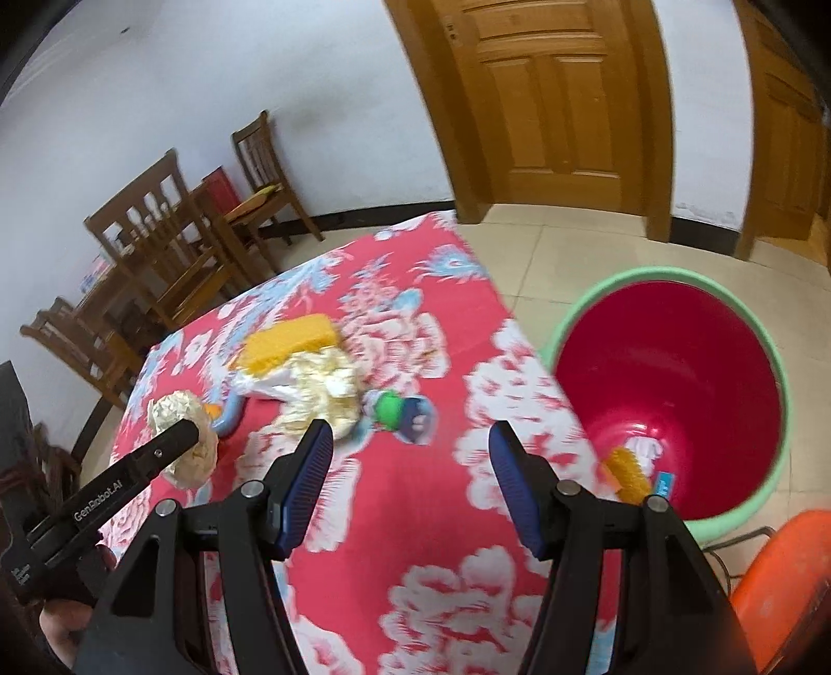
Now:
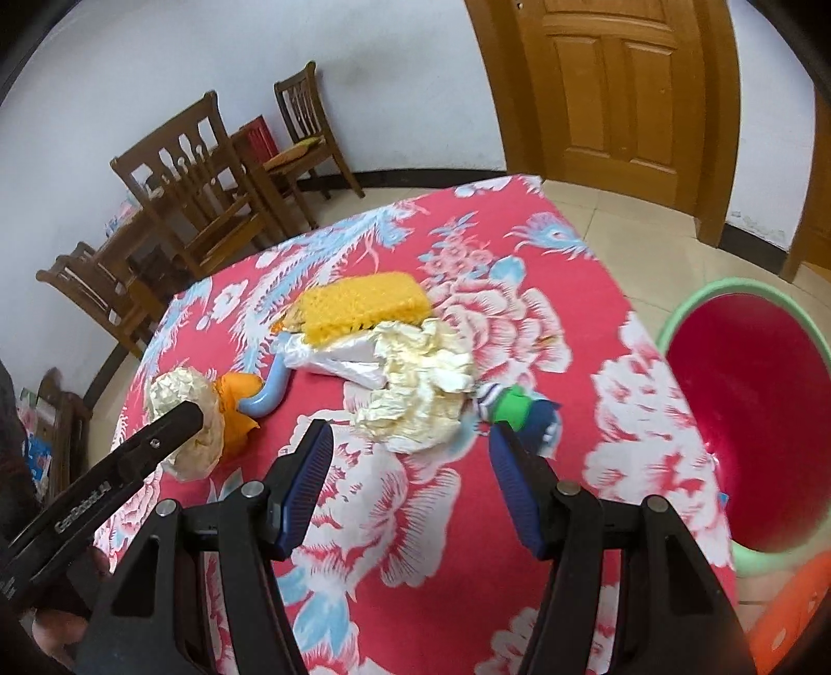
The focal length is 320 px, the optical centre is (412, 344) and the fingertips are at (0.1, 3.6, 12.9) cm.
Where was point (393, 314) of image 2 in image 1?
[308, 347]
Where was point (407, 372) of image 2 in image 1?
[312, 387]
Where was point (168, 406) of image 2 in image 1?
[168, 424]
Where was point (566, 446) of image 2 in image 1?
[440, 434]
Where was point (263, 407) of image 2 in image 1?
[222, 429]
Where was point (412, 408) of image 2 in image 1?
[315, 412]
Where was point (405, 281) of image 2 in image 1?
[320, 320]
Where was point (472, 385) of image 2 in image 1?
[355, 391]
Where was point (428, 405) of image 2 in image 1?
[325, 408]
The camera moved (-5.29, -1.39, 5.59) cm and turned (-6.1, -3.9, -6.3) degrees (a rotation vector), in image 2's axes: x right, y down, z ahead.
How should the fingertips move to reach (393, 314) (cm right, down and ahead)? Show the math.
Same point in image 1: (308, 347)
Lens distortion: too large to triangulate
Depth ≈ 19.1 cm
Right of the camera = (x - centre x) × depth / focal length = (393 - 412) × 19.1 / 320 = -1.1 cm
Down from the camera = (y - centre y) × depth / focal length = (314 - 344) × 19.1 / 320 = -1.8 cm
Offset = (right, down, depth) - fingertips = (-1.1, -1.8, 19.1) - (0.1, 3.6, 12.9) = (-1.2, -5.4, 6.2) cm
Between the fingers? no
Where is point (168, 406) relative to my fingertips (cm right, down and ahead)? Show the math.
Same point in image 1: (168, 424)
Lens distortion: too large to triangulate
Depth ≈ 13.9 cm
Right of the camera ≈ -13.8 cm
Down from the camera ≈ 3.5 cm
Offset = (right, down, depth) - fingertips = (-13.8, 3.5, 13.9) - (0.1, 3.6, 12.9) = (-13.9, -0.1, 1.0) cm
Between the fingers? no
